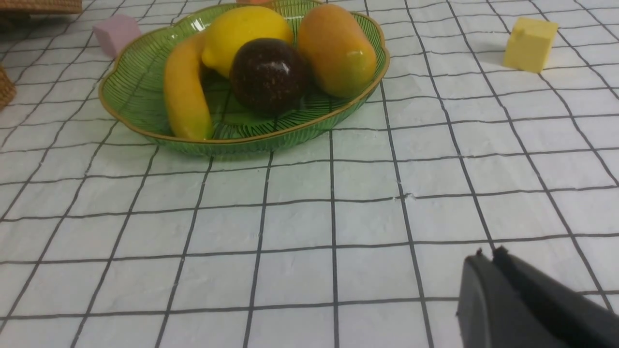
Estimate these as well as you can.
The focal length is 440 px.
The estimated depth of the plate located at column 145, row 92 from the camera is 412 mm.
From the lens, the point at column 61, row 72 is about 478 mm away.
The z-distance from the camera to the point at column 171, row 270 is 269 mm.
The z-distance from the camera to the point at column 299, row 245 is 271 mm.
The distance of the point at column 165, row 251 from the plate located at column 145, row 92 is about 195 mm.
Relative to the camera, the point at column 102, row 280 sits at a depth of 269 mm.
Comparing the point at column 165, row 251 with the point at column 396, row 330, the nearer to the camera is the point at column 396, row 330.
